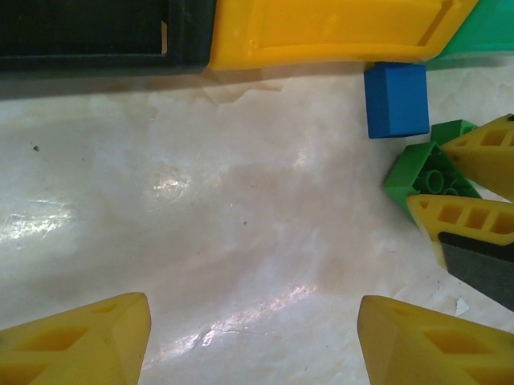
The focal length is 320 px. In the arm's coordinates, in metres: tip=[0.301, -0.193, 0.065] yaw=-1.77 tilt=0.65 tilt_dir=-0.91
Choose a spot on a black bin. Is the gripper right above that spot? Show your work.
Black bin: pixel (96, 33)
Going straight down, the gripper lands at: (202, 274)
Gap right in the image ≈ -0.044 m
Gap up in the image ≈ 0.080 m
Image right, in the arm's axes = (cos(yaw), sin(yaw)) = (cos(-1.77), sin(-1.77)) = (-0.198, -0.980)
Image up, in the arm's axes = (-sin(yaw), cos(yaw)) = (0.980, -0.198)
Move = gap right × image right + gap up × image up = -0.044 × (-0.198, -0.980) + 0.080 × (0.980, -0.198) = (0.087, 0.027) m
New position = tip + move = (0.301, -0.193) + (0.087, 0.027) = (0.388, -0.166) m
Distance to move = √(0.087² + 0.027²) = 0.091 m
Lined up (within 0.02 m)? 0.091 ≥ 0.02, so no
